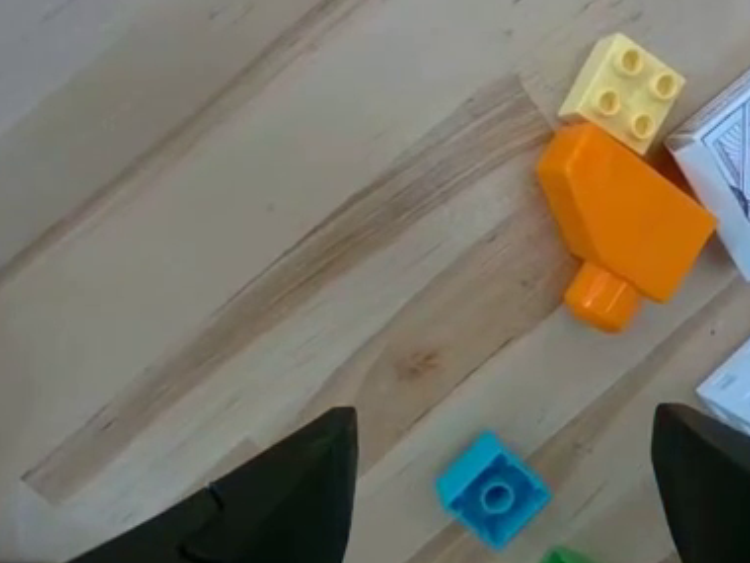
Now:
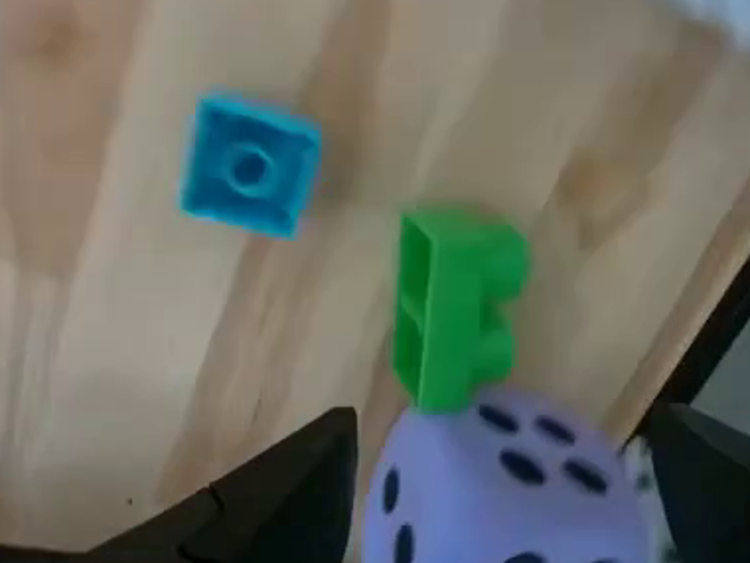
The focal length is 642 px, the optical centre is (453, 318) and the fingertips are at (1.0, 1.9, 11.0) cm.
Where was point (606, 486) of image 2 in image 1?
out of view
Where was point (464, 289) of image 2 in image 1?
out of view
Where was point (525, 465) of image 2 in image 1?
out of view
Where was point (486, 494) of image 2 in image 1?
out of view
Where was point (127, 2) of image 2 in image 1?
[472, 363]
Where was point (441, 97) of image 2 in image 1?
[606, 487]
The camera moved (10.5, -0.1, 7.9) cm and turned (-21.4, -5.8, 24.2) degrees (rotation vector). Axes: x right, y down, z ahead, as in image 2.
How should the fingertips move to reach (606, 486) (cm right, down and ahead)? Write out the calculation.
Same point in image 1: out of view, so can't triangulate
Depth by eye ≈ 21.8 cm
Right of the camera = (x - centre x) × depth / focal length = (606 - 453) × 21.8 / 642 = 5.2 cm
Down from the camera = (y - centre y) × depth / focal length = (486 - 318) × 21.8 / 642 = 5.7 cm
From the fingertips = (right, down, depth) - fingertips = (5.2, 5.7, 21.8) - (1.0, 1.9, 11.0) = (4.2, 3.8, 10.8) cm
Between the fingers? no
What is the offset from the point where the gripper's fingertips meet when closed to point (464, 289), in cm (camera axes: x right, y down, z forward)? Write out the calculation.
Same point in image 1: out of view, so can't triangulate
Depth by eye ≈ 19.6 cm
Right of the camera = (x - centre x) × depth / focal length = (464 - 453) × 19.6 / 642 = 0.3 cm
Down from the camera = (y - centre y) × depth / focal length = (289 - 318) × 19.6 / 642 = -0.9 cm
From the fingertips = (right, down, depth) - fingertips = (0.3, -0.9, 19.6) - (1.0, 1.9, 11.0) = (-0.7, -2.8, 8.6) cm
Between the fingers? no
